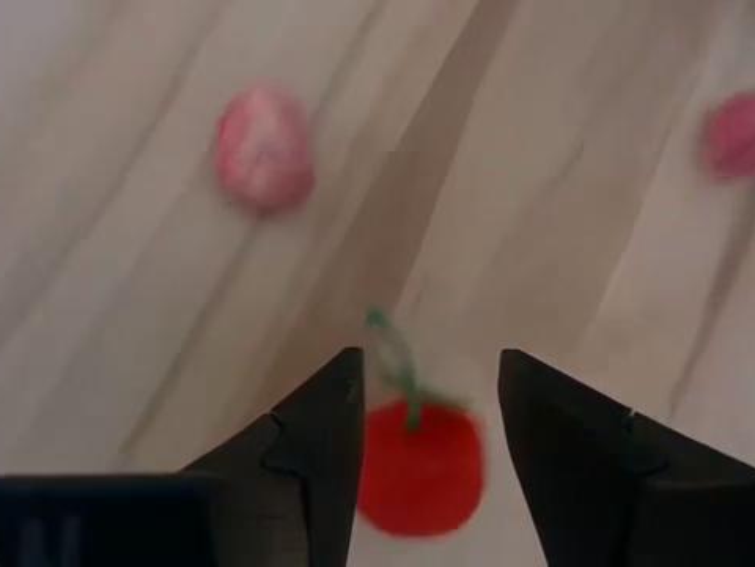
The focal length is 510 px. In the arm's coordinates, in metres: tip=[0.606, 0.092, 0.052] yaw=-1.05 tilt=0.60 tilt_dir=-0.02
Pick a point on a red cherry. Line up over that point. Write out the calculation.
Red cherry: at (422, 466)
Where the gripper would land: (364, 375)
Offset right in the image: about 0.006 m
Offset up in the image: about -0.023 m
Image right, in the arm's axes = (cos(yaw), sin(yaw)) = (cos(-1.05), sin(-1.05)) = (0.498, -0.867)
Image up, in the arm's axes = (-sin(yaw), cos(yaw)) = (0.867, 0.498)
Move = offset right * image right + offset up * image up = 0.006 * (0.498, -0.867) + (-0.023) * (0.867, 0.498) = (-0.017, -0.017) m
Goal = tip + move = (0.606, 0.092) + (-0.017, -0.017) = (0.589, 0.075) m
Length of the move = sqrt((-0.017)^2 + (-0.017)^2) = 0.024 m
Lined up already (within 0.02 m)? 0.024 >= 0.02, so no
